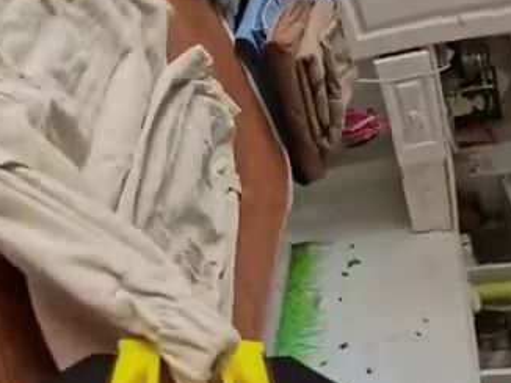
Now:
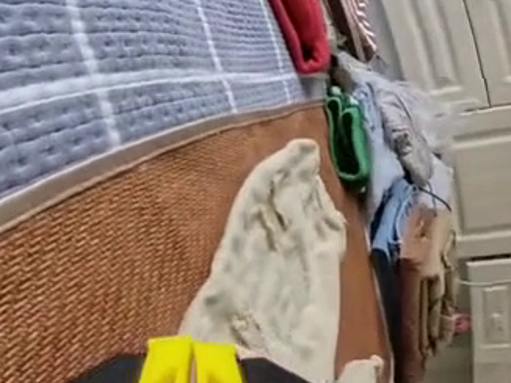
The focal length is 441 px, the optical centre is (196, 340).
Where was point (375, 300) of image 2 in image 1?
[255, 100]
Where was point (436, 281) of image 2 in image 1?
[313, 62]
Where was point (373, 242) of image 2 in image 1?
[236, 33]
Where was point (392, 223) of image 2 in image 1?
[257, 12]
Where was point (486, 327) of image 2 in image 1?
[405, 126]
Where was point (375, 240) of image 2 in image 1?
[238, 31]
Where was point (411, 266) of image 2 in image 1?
[281, 49]
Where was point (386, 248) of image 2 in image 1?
[251, 37]
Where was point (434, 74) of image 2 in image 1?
out of view
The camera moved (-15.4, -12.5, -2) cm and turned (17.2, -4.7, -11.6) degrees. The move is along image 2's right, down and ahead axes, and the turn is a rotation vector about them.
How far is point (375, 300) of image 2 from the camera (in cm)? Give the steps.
Same point in image 1: (255, 100)
Lens distortion: too large to triangulate
Estimated depth ≈ 99.7 cm
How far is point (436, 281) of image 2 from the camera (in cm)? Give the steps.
Same point in image 1: (313, 62)
Lens distortion: too large to triangulate
Estimated depth ≈ 93.6 cm
